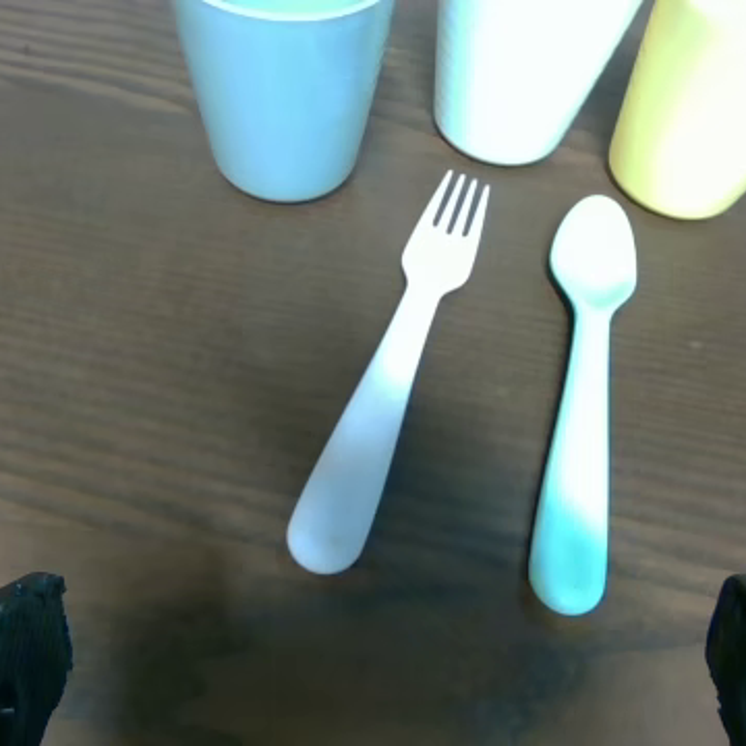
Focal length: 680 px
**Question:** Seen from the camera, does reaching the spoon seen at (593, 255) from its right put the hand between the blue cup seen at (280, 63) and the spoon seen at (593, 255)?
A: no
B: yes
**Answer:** A

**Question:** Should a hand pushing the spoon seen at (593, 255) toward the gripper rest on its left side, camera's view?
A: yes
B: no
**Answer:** B

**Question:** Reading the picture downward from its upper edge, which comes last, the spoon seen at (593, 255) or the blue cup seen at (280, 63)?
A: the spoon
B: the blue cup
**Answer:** A

